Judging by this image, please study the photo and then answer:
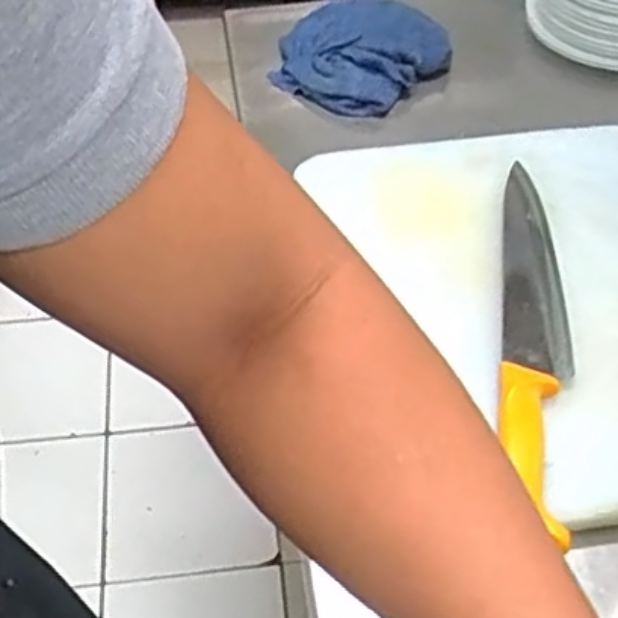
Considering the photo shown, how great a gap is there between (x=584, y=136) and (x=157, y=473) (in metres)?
1.023

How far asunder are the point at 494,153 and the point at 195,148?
56.5 centimetres

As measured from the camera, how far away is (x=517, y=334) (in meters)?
0.637

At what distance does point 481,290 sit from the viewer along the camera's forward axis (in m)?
0.676

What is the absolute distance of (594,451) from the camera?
1.980 feet

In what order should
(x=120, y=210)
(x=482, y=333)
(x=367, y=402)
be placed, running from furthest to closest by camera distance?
(x=482, y=333) → (x=367, y=402) → (x=120, y=210)

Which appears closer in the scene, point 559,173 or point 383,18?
point 559,173

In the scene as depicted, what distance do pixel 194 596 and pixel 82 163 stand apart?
4.524ft

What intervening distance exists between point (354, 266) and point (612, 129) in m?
0.580

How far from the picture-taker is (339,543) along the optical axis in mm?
340

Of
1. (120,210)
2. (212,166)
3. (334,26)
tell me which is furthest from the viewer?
(334,26)

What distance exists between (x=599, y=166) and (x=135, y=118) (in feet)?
2.069

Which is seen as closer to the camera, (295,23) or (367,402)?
(367,402)

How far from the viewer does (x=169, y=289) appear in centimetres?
28.2

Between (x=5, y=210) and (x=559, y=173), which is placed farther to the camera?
(x=559, y=173)

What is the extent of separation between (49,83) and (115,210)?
0.042 m

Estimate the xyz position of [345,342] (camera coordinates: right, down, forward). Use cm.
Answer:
(1.3, 1.2, 32.0)

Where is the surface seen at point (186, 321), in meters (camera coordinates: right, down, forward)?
(-0.042, 0.004, 0.297)

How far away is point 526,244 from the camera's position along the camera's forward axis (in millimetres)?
716

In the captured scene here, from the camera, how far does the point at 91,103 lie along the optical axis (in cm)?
23.4

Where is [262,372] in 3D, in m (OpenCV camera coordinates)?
(-0.018, 0.024, 0.323)

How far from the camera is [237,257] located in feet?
0.952

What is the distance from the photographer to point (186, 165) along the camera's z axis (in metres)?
0.272
